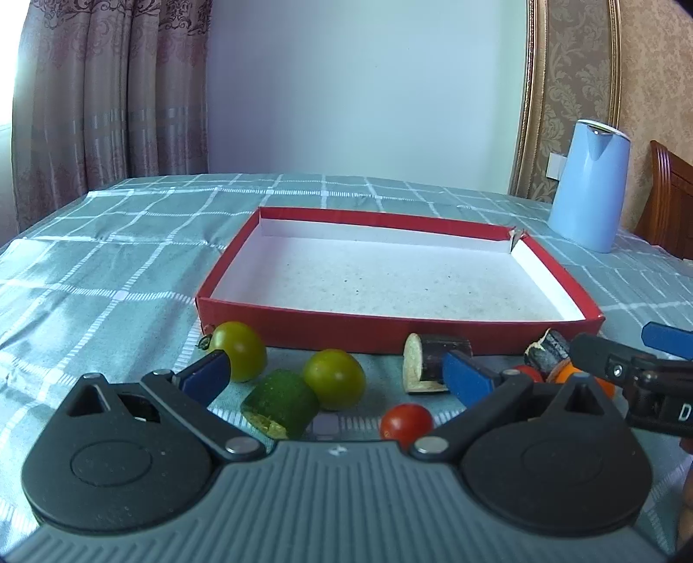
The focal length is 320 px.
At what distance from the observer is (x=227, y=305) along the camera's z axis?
0.612 feet

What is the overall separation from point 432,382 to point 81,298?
0.957 feet

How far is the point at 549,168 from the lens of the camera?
89.6 centimetres

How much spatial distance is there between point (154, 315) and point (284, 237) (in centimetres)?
17.7

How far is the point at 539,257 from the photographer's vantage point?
31.5 cm

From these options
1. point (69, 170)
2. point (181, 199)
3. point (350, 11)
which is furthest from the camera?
point (350, 11)

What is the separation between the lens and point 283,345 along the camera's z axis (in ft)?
0.665

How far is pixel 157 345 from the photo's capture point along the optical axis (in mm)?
191

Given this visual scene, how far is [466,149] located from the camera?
3.416ft

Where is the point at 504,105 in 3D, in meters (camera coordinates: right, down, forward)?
(0.593, -0.600, 0.922)

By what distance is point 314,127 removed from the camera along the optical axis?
1.128 m

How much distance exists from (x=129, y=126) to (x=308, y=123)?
0.654 meters

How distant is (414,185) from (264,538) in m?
0.693

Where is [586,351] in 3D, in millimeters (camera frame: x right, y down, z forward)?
(123, 38, 121)

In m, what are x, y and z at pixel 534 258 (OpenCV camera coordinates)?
(0.227, -0.018, 0.322)

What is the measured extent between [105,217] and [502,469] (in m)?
0.530

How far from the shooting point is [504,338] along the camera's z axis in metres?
0.199

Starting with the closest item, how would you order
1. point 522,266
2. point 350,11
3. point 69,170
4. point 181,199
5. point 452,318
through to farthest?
point 452,318
point 522,266
point 181,199
point 69,170
point 350,11

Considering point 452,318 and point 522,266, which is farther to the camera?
point 522,266

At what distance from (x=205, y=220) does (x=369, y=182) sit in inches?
14.12

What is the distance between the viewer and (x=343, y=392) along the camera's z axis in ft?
0.501

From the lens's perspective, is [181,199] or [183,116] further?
[183,116]

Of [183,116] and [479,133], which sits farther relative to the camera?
[183,116]
